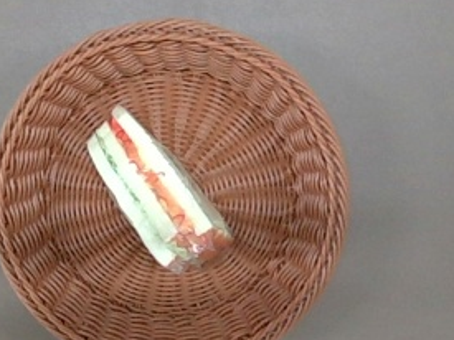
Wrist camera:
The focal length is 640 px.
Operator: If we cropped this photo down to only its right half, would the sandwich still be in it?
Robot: no
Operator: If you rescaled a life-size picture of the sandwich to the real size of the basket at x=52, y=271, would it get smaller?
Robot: no
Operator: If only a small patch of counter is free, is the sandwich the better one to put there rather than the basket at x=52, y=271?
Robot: yes
